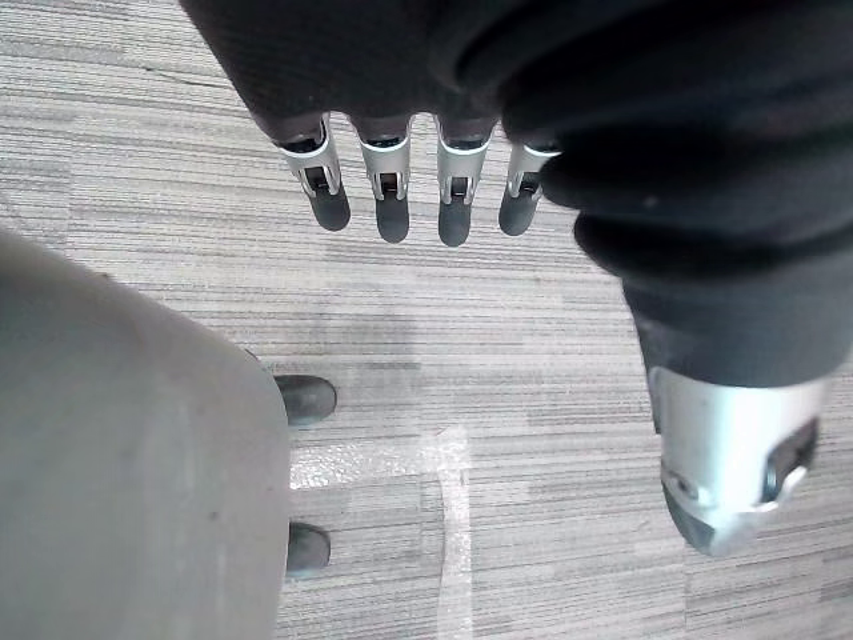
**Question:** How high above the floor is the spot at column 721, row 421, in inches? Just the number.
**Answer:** 23.2

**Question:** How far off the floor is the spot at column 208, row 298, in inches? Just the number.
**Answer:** 0.0

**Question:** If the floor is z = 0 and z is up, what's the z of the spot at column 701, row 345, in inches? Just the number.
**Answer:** 23.4

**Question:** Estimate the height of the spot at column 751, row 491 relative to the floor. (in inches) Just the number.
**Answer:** 23.1

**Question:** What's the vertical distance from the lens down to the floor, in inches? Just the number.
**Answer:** 25.8

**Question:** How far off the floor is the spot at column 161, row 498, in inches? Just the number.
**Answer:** 21.8

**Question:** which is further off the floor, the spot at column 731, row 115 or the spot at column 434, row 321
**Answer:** spot at column 731, row 115

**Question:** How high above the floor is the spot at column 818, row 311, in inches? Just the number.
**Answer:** 23.9

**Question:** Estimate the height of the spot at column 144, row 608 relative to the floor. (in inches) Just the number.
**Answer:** 22.0

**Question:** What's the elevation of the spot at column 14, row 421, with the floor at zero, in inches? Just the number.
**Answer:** 22.7

